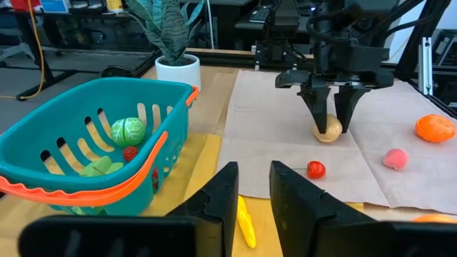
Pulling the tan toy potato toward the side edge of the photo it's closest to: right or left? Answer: right
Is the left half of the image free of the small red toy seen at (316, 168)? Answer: yes
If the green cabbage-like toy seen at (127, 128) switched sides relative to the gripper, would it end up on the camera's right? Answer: yes
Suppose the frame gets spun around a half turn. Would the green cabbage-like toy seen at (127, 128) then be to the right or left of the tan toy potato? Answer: right
